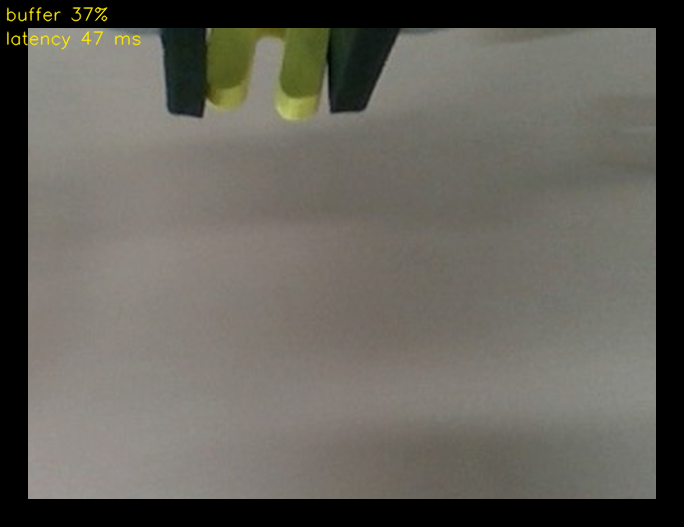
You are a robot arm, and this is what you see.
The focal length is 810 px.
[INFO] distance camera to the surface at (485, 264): 22.3 centimeters.
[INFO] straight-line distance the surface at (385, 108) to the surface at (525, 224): 5.2 centimeters.
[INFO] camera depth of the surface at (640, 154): 23.4 centimeters.
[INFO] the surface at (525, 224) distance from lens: 22.7 centimeters.
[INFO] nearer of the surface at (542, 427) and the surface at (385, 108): The surface at (542, 427).
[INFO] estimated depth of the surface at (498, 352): 21.3 centimeters.
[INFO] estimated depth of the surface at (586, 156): 23.4 centimeters.
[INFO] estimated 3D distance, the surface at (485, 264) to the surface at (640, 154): 5.1 centimeters.
